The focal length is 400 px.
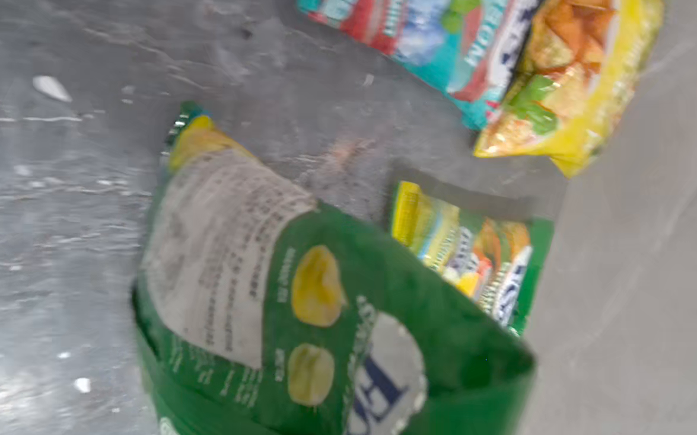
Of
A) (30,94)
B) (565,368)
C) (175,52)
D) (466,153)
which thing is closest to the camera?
(30,94)

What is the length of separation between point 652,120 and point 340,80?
34.6cm

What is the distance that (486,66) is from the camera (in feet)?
0.729

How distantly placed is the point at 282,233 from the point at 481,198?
9.14 inches

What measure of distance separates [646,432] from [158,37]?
477 mm

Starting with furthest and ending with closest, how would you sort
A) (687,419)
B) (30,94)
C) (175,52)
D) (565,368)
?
1. (565,368)
2. (687,419)
3. (175,52)
4. (30,94)

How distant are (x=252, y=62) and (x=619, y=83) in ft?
0.795

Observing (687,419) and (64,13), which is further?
(687,419)

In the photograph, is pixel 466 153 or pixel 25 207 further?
pixel 466 153

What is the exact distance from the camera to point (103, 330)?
15.8 centimetres

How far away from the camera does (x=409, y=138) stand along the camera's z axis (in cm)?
23.7

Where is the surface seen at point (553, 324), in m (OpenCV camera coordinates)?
(0.225, 0.111, 0.429)

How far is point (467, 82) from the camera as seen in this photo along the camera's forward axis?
22.2 cm

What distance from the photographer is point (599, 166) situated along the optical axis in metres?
0.413

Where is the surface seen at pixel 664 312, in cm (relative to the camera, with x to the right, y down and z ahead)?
(29.1, 8.2, 35.9)

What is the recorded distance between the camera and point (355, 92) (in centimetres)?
20.7

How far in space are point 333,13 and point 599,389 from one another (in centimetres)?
41.6

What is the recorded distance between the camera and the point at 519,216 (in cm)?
33.3

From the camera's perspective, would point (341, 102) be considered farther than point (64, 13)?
Yes

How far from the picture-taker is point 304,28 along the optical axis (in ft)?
0.602

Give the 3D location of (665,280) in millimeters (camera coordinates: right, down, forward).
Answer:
(291, 55, 361)

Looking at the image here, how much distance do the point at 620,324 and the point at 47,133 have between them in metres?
0.461

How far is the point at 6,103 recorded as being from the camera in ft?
0.420
